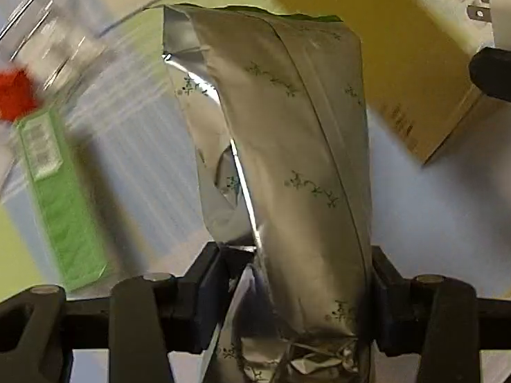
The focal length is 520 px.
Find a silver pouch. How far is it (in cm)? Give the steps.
Location: (271, 96)
Edges: (202, 206), (369, 191)
Size in pixels = √((369 - 202)² + (206 - 191)²) = 168 px
Physical size ≈ 4.2 cm
Distance = focal length × physical size / size in pixels = 520 × 4.2 / 168 = 13.0 cm
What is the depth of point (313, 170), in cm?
11.5
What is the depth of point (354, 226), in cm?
11.6
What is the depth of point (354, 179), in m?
0.12
